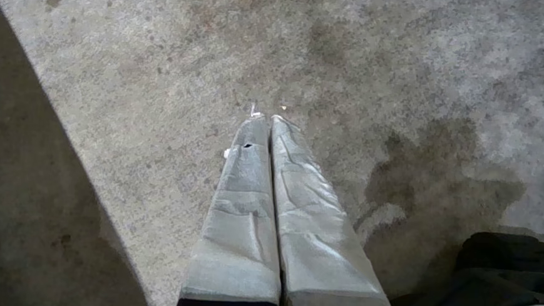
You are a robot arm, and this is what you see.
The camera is 54.7 cm above the floor.
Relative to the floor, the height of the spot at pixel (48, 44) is 0.0 cm.
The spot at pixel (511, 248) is 9.5 cm above the floor.
